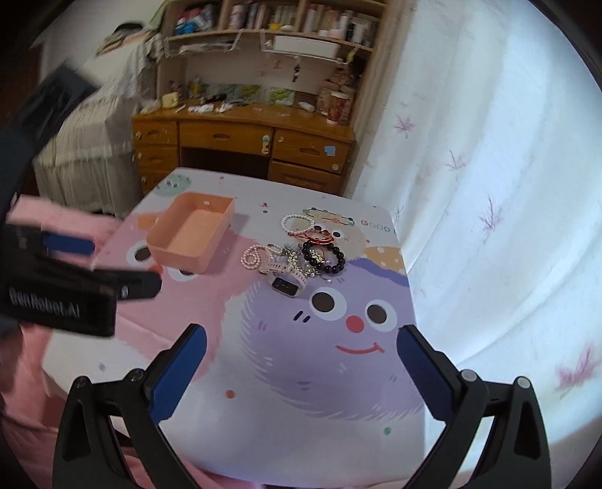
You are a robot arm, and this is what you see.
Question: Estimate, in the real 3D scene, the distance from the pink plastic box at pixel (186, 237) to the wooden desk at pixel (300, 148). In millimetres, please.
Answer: It's about 703 millimeters.

